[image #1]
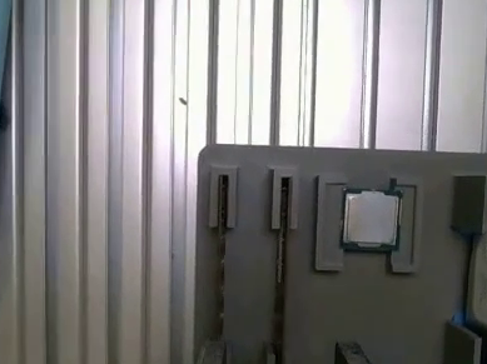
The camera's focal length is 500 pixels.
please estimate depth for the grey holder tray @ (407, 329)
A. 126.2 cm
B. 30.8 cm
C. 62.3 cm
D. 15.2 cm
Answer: B
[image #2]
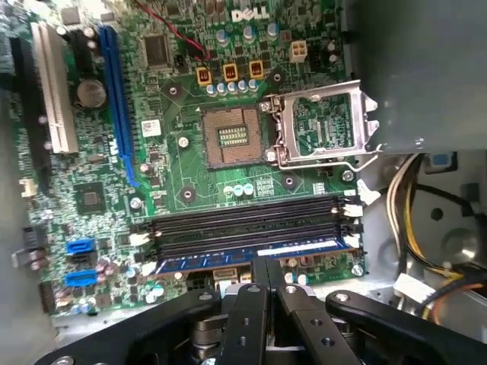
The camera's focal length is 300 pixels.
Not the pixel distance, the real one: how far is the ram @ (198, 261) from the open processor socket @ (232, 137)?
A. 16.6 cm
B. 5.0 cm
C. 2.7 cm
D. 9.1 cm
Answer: D
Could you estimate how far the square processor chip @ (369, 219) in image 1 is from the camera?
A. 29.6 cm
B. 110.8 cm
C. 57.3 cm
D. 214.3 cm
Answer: A
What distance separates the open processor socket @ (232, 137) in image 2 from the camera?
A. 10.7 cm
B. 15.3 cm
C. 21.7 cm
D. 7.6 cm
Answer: C
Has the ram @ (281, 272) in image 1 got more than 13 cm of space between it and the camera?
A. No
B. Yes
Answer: B
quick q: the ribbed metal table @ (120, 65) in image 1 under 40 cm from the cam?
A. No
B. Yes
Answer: B
